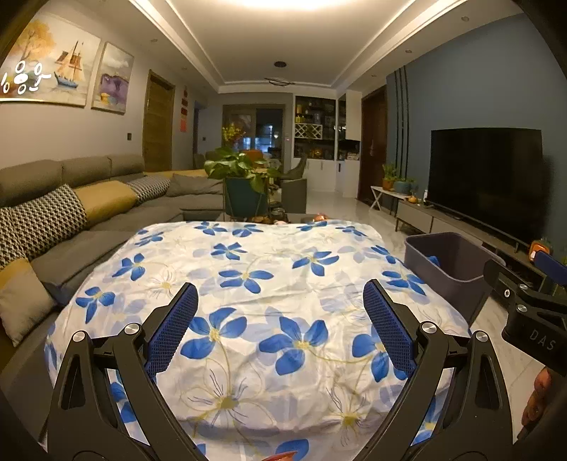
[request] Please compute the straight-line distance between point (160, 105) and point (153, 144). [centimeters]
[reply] 68.2
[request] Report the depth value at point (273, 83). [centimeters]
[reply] 343.8
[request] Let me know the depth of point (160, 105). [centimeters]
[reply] 264.2
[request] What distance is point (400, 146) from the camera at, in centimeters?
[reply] 277.0
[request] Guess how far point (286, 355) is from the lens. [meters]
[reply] 0.234
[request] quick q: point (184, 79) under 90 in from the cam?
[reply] no
